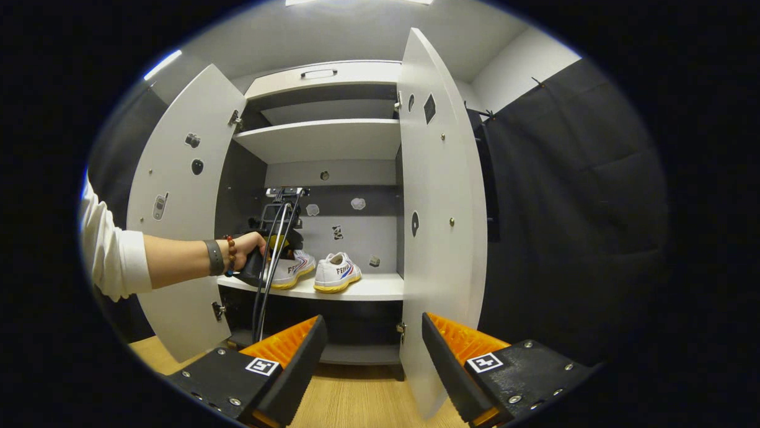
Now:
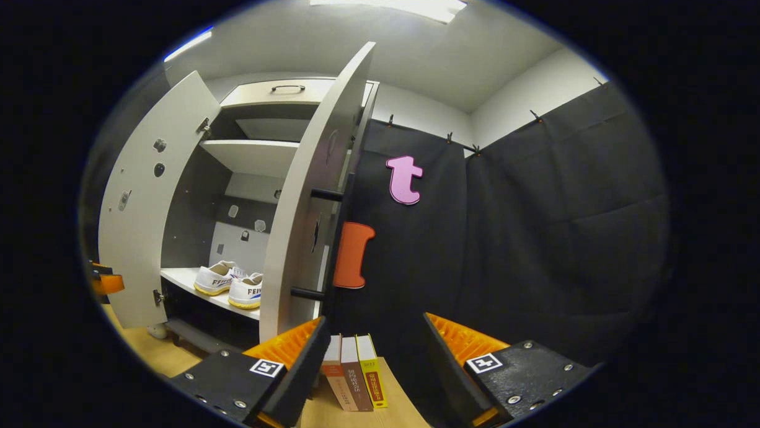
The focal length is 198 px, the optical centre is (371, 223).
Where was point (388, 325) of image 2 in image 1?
hidden
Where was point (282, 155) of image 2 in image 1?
[332, 134]
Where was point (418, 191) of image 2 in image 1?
hidden
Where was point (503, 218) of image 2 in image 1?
[531, 172]
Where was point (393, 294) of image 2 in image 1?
hidden
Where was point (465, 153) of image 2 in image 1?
[482, 118]
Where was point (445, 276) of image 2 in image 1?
[493, 232]
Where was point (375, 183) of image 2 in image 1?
hidden
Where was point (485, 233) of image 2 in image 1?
[519, 188]
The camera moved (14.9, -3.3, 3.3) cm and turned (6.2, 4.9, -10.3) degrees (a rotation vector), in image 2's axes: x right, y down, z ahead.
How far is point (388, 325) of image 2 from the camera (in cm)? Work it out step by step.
Match in image 1: hidden, so can't triangulate
Estimated depth ≈ 72.3 cm
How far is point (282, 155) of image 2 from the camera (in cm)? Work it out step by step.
Match in image 1: (332, 134)
Lens distortion: too large to triangulate
Estimated depth ≈ 50.1 cm
